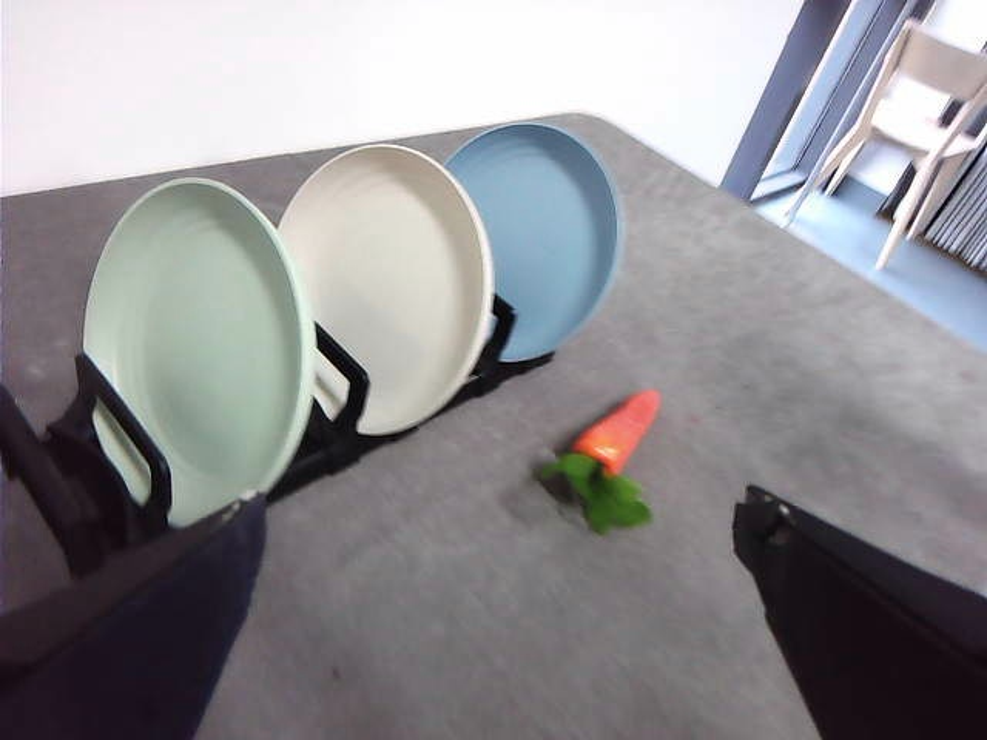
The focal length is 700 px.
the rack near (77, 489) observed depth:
0.41 m
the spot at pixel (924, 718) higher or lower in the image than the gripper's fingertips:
lower
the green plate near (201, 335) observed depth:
0.43 m
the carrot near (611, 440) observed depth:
0.53 m
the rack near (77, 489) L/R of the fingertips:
left
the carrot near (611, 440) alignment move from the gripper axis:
right 0.08 m, down 0.16 m
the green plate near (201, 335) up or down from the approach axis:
down
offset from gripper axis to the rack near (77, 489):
left 0.25 m, down 0.14 m
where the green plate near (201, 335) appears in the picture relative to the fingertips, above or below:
above
